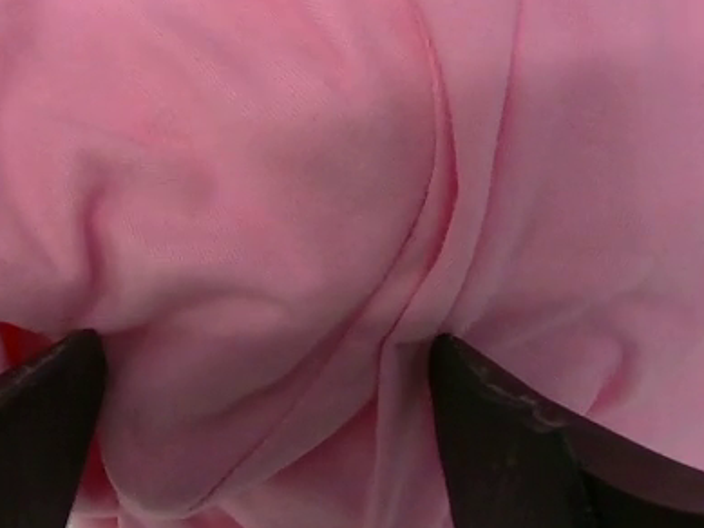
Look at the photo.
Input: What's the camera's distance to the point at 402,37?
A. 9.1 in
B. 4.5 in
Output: B
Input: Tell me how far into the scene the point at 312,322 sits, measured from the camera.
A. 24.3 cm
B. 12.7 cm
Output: B
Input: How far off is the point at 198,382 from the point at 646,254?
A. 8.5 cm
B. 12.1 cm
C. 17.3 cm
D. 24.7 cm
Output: A
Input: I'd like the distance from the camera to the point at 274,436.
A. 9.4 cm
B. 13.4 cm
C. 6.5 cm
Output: B
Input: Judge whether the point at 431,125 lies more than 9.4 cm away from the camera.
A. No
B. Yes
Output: B
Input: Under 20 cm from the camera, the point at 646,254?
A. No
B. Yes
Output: B
